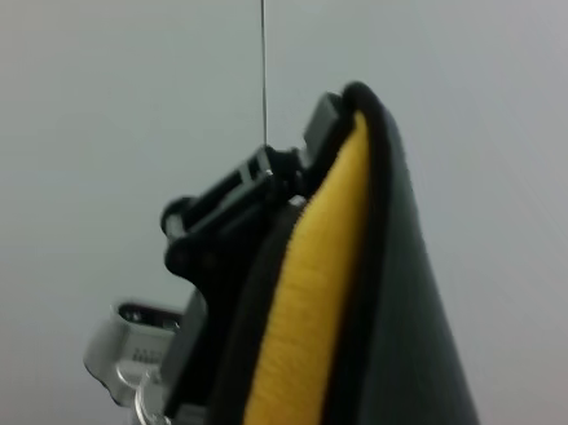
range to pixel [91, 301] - 69.8 cm
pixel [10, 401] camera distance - 66.0 cm
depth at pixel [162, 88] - 76.7 cm
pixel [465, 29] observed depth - 87.1 cm
